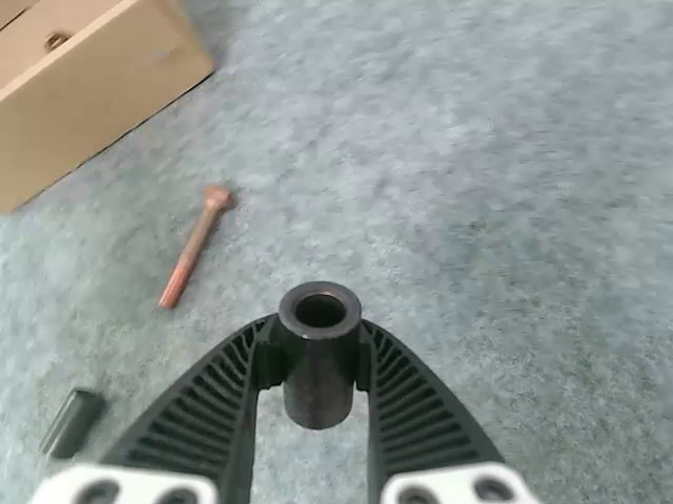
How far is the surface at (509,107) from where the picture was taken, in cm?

Around 24 cm.

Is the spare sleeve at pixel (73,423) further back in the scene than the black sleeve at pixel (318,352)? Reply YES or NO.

YES

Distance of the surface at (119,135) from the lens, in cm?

31 cm.

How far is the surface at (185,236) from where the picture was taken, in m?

It's 0.28 m away.

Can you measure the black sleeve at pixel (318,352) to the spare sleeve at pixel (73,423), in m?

Looks like 0.20 m.

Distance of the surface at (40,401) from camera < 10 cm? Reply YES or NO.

NO

